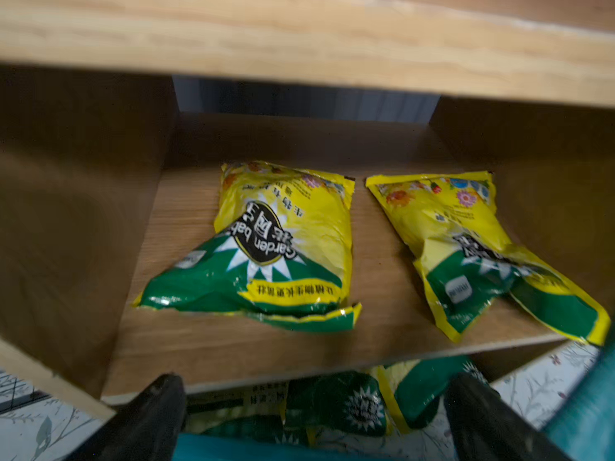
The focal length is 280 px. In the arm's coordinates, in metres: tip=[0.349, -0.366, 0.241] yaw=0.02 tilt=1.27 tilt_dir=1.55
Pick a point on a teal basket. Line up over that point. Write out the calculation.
Teal basket: at (204, 456)
Spot straight below the gripper: (288, 455)
Error right in the picture ~ -0.052 m
Error up in the picture ~ -0.001 m
Picture right, in the arm's axes = (cos(yaw), sin(yaw)) = (cos(0.02), sin(0.02)) = (1.000, 0.020)
Picture up, in the arm's axes = (-sin(yaw), cos(yaw)) = (-0.020, 1.000)
Move = error right * picture right + error up * picture up = -0.052 * (1.000, 0.020) + (-0.001) * (-0.020, 1.000) = (-0.052, -0.002) m
Target = tip + move = (0.349, -0.366) + (-0.052, -0.002) = (0.297, -0.368) m
Length of the move = sqrt((-0.052)**2 + (-0.002)**2) = 0.052 m
Lined up before the move (within 0.02 m)? 0.052 >= 0.02, so no
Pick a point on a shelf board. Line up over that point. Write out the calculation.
Shelf board: at (224, 352)
Spot straight below the gripper: (288, 455)
Error right in the picture ~ -0.041 m
Error up in the picture ~ 0.032 m
Picture right, in the arm's axes = (cos(yaw), sin(yaw)) = (cos(0.02), sin(0.02)) = (1.000, 0.020)
Picture up, in the arm's axes = (-sin(yaw), cos(yaw)) = (-0.020, 1.000)
Move = error right * picture right + error up * picture up = -0.041 * (1.000, 0.020) + 0.032 * (-0.020, 1.000) = (-0.042, 0.031) m
Target = tip + move = (0.349, -0.366) + (-0.042, 0.031) = (0.307, -0.335) m
Length of the move = sqrt((-0.042)**2 + 0.031**2) = 0.052 m
Lined up before the move (within 0.02 m)? 0.052 >= 0.02, so no
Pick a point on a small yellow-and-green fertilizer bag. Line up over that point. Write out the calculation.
Small yellow-and-green fertilizer bag: at (440, 209)
Spot straight below the gripper: (288, 455)
Error right in the picture ~ 0.099 m
Error up in the picture ~ 0.125 m
Picture right, in the arm's axes = (cos(yaw), sin(yaw)) = (cos(0.02), sin(0.02)) = (1.000, 0.020)
Picture up, in the arm's axes = (-sin(yaw), cos(yaw)) = (-0.020, 1.000)
Move = error right * picture right + error up * picture up = 0.099 * (1.000, 0.020) + 0.125 * (-0.020, 1.000) = (0.097, 0.127) m
Target = tip + move = (0.349, -0.366) + (0.097, 0.127) = (0.446, -0.239) m
Length of the move = sqrt(0.097**2 + 0.127**2) = 0.160 m
Lined up before the move (within 0.02 m)? 0.160 >= 0.02, so no
